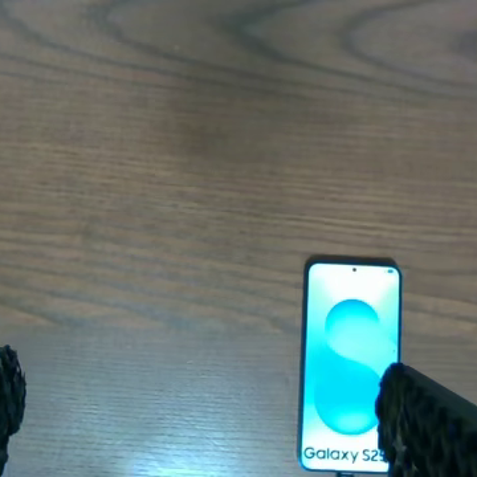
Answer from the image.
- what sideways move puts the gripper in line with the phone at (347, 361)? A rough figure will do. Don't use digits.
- Right one hundred twelve millimetres
